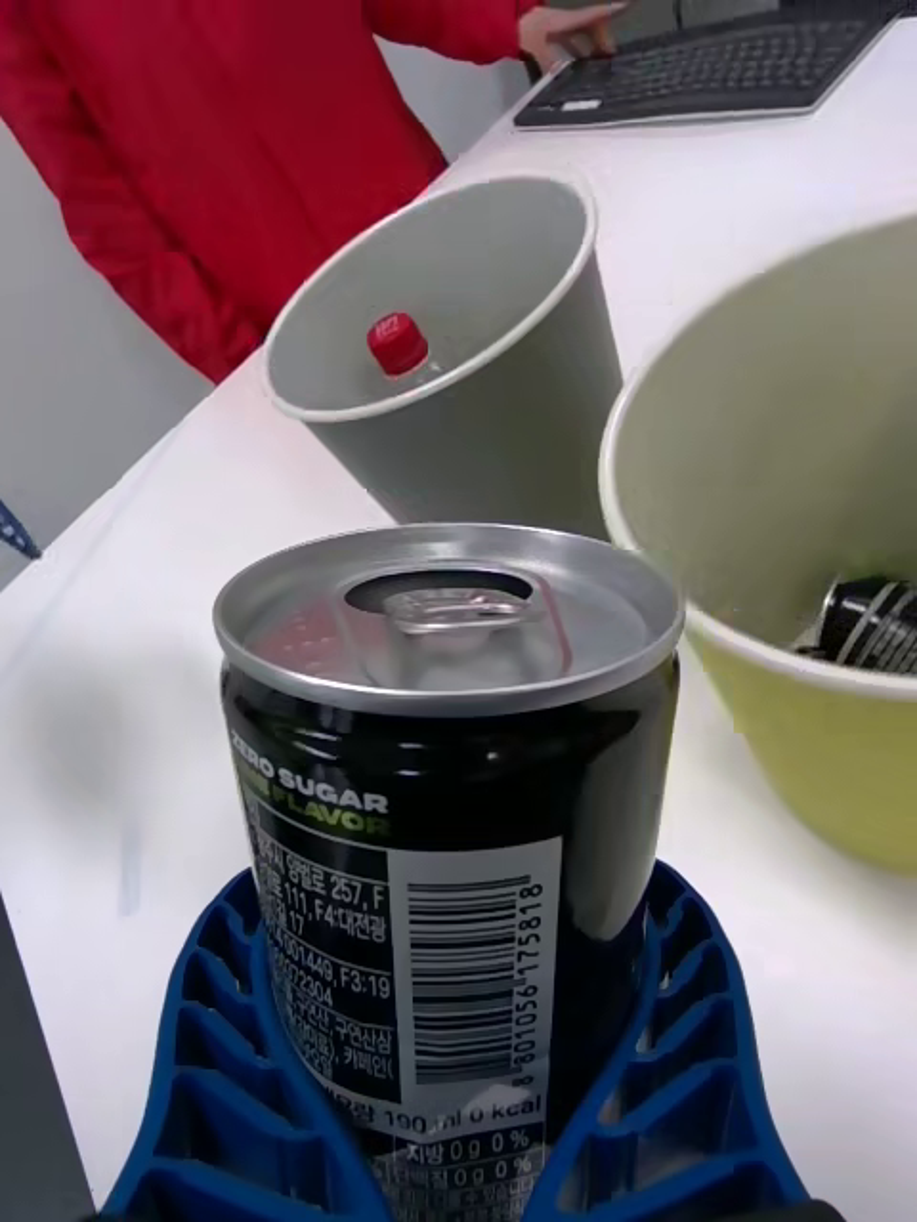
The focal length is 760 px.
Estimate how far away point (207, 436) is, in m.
0.910
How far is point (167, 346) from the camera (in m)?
1.073
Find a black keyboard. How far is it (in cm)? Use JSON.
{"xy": [791, 62], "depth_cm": 79.5}
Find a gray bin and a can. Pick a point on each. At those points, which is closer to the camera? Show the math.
Gray bin: pixel (514, 302), depth ≈ 49.8 cm
Can: pixel (864, 621), depth ≈ 38.3 cm
Depths: 38.3 < 49.8
Closer to the camera: can
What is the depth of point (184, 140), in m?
0.909
